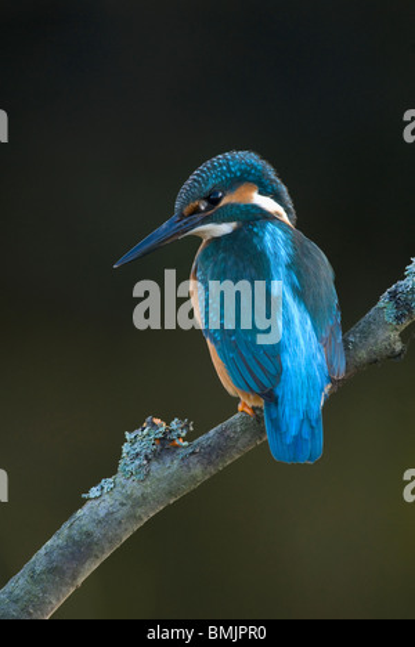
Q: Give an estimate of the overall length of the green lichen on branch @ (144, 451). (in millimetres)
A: 47 mm
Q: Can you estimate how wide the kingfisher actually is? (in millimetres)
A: 55 mm
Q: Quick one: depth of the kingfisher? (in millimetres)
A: 484 mm
